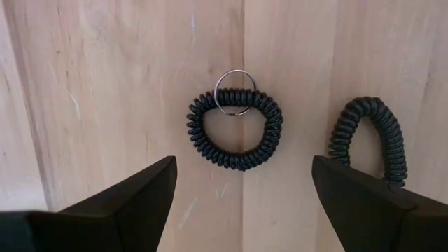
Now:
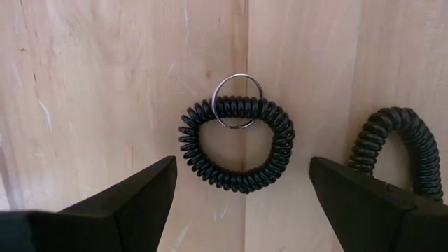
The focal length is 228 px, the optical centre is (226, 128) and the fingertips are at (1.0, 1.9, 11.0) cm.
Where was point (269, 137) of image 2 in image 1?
[261, 122]
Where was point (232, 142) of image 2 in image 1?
[231, 126]
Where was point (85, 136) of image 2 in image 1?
[107, 124]
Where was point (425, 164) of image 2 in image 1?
[392, 144]
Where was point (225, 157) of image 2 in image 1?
[225, 139]
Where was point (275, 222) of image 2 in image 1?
[269, 194]
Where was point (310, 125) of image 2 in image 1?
[296, 112]
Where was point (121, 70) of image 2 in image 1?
[139, 68]
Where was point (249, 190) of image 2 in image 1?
[246, 168]
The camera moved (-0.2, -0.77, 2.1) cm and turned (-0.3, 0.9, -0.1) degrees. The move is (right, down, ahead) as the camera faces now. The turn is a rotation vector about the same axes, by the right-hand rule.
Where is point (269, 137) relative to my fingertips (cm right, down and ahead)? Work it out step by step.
Match in image 1: (261, 122)
Lens distortion: small
With the camera's turn undone = (261, 122) rotated by (0.3, -0.9, 0.1) degrees = (257, 121)
Shift in y = 121 − 137 = -16 px
Pixels from centre = 121 − 128 = -7 px
Depth = (focal length × move down − pixels from centre × move ahead) ÷ shift = (228 × (-0.77) − (-7) × 2.1) ÷ (-16) = (-175.56 − (-14.7)) ÷ (-16) = -160.86 ÷ (-16) = 10.1 cm
Right of the camera = (x − centre x) × depth ÷ focal length = (269 − 226) × 10.1 ÷ 228 = 1.9 cm
Down from the camera = (y − centre y) × depth ÷ focal length = (137 − 128) × 10.1 ÷ 228 = 0.4 cm
Offset = (right, down, depth) − fingertips = (1.9, 0.4, 10.1) − (1.0, 1.9, 11.0) = (0.9, -1.5, -0.9) cm
Between the fingers? maybe
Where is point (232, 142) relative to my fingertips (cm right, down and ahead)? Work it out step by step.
Match in image 1: (231, 126)
Lens distortion: small
With the camera's turn undone = (231, 126) rotated by (0.3, -0.9, 0.1) degrees = (227, 125)
Shift in y = 125 − 142 = -17 px
Pixels from centre = 125 − 128 = -3 px
Depth = (focal length × move down − pixels from centre × move ahead) ÷ shift = (228 × (-0.77) − (-3) × 2.1) ÷ (-17) = (-175.56 − (-6.3)) ÷ (-17) = -169.26 ÷ (-17) = 10.0 cm
Right of the camera = (x − centre x) × depth ÷ focal length = (232 − 226) × 10.0 ÷ 228 = 0.3 cm
Down from the camera = (y − centre y) × depth ÷ focal length = (142 − 128) × 10.0 ÷ 228 = 0.6 cm
Offset = (right, down, depth) − fingertips = (0.3, 0.6, 10.0) − (1.0, 1.9, 11.0) = (-0.7, -1.3, -1.0) cm
Between the fingers? maybe
